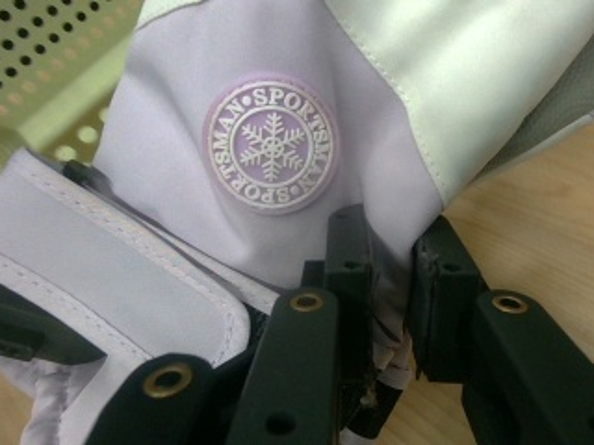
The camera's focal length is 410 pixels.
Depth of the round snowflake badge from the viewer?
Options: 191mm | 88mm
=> 88mm
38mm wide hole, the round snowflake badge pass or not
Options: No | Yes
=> Yes
